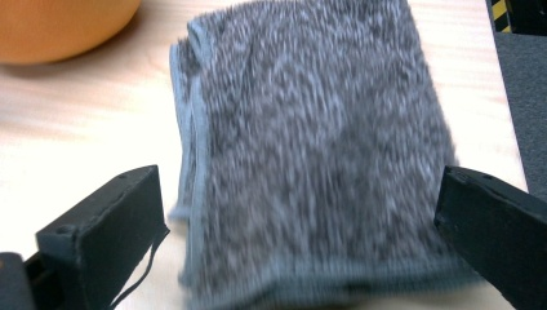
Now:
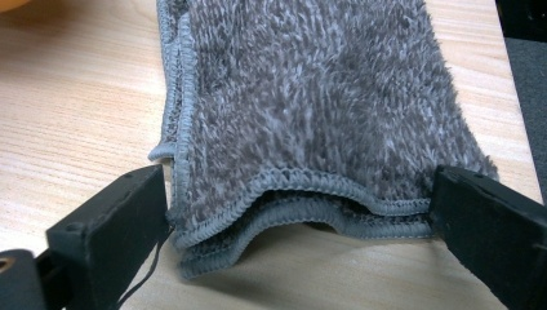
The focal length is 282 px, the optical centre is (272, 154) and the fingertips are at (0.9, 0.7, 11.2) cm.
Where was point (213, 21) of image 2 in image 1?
[222, 86]
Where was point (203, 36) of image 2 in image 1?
[213, 102]
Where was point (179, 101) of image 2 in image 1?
[194, 163]
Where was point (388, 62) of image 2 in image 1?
[389, 117]
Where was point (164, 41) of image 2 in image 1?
[177, 99]
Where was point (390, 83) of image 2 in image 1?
[390, 139]
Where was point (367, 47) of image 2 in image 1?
[367, 106]
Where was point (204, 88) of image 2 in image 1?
[216, 147]
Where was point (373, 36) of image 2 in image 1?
[373, 93]
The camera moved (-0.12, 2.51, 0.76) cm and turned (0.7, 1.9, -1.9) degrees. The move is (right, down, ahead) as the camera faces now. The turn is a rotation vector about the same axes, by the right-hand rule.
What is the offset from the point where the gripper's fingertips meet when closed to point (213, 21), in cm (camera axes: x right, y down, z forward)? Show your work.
Same point in image 1: (222, 86)
Lens distortion: small
With the camera's turn undone = (222, 86) rotated by (-0.7, -1.9, 1.9) degrees = (215, 87)
Parallax in y = 87 − 21 = 66 px
Pixels from centre = 87 − 154 = -67 px
Depth = (focal length × move down − pixels from centre × move ahead) / parallax = (282 × 2.51 − (-67) × 0.76) / 66 = (707.82 − (-50.92)) / 66 = 758.74 / 66 = 11.5 cm
Right of the camera = (x − centre x) × depth / focal length = (213 − 272) × 11.5 / 282 = -2.4 cm
Down from the camera = (y − centre y) × depth / focal length = (21 − 154) × 11.5 / 282 = -5.4 cm
Offset = (right, down, depth) − fingertips = (-2.4, -5.4, 11.5) − (0.9, 0.7, 11.2) = (-3.3, -6.1, 0.3) cm
Between the fingers? no
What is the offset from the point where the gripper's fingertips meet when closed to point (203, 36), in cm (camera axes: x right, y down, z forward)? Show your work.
Same point in image 1: (213, 102)
Lens distortion: small
With the camera's turn undone = (213, 102) rotated by (-0.7, -1.9, 1.9) degrees = (205, 103)
Parallax in y = 103 − 36 = 67 px
Pixels from centre = 103 − 154 = -51 px
Depth = (focal length × move down − pixels from centre × move ahead) / parallax = (282 × 2.51 − (-51) × 0.76) / 67 = (707.82 − (-38.76)) / 67 = 746.58 / 67 = 11.1 cm
Right of the camera = (x − centre x) × depth / focal length = (203 − 272) × 11.1 / 282 = -2.7 cm
Down from the camera = (y − centre y) × depth / focal length = (36 − 154) × 11.1 / 282 = -4.6 cm
Offset = (right, down, depth) − fingertips = (-2.7, -4.6, 11.1) − (0.9, 0.7, 11.2) = (-3.6, -5.3, -0.1) cm
Between the fingers? no
